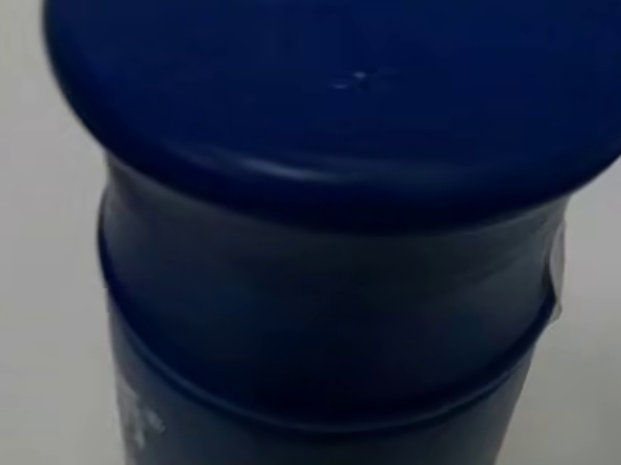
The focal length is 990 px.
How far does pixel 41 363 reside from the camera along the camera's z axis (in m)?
0.258

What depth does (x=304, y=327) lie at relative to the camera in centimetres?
7.8

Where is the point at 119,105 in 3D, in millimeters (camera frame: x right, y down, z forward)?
(-13, -9, 68)

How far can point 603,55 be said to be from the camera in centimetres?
7.2

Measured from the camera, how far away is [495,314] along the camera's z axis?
0.085m

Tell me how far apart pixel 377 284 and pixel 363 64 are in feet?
0.053

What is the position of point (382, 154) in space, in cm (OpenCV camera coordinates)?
(0.5, -0.5, 6.5)

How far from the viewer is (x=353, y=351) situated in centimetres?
8.0

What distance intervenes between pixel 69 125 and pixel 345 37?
0.842 feet

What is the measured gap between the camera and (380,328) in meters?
0.078

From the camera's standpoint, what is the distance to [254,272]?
2.91 inches

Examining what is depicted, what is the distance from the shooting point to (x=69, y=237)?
28.5 cm

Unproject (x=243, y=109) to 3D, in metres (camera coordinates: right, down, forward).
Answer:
(-0.005, -0.008, 0.067)

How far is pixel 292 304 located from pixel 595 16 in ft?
0.103

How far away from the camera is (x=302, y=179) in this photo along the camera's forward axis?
65 millimetres
